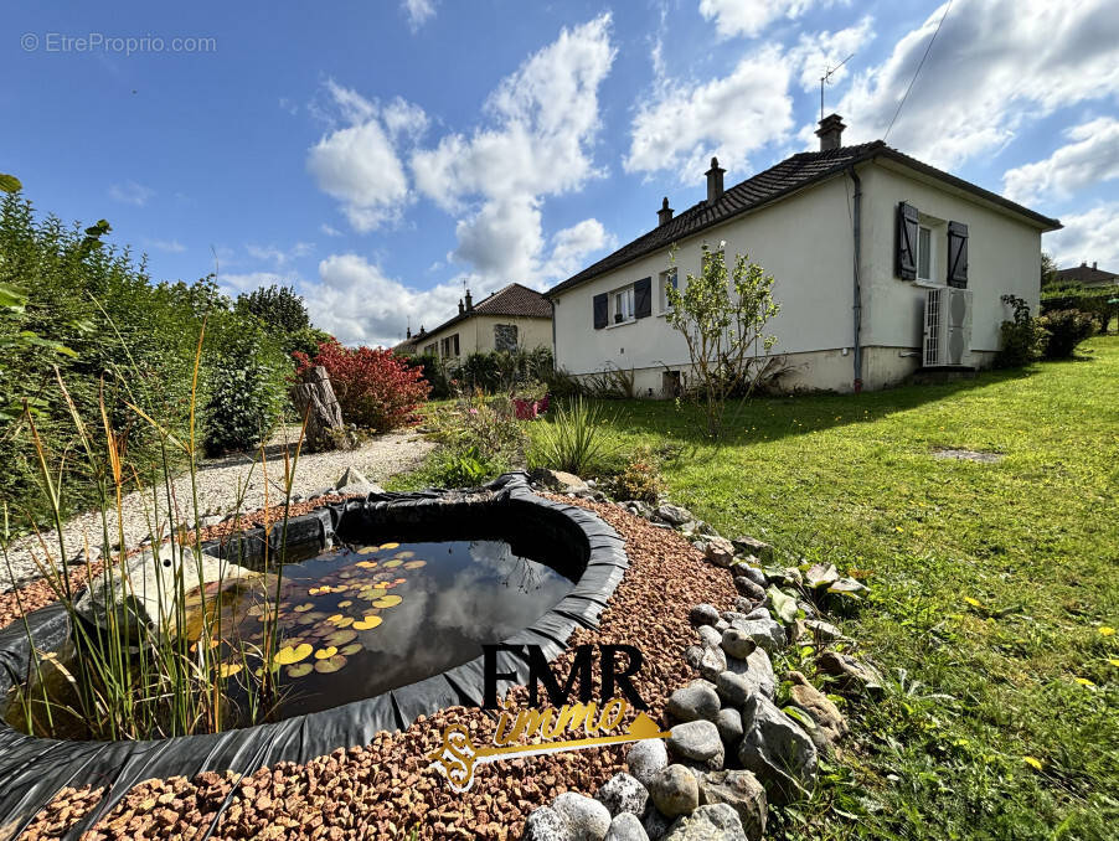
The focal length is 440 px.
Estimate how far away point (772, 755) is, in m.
1.167
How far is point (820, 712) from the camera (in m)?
1.355
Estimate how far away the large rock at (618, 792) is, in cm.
103.5
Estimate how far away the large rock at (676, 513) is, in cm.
294.3
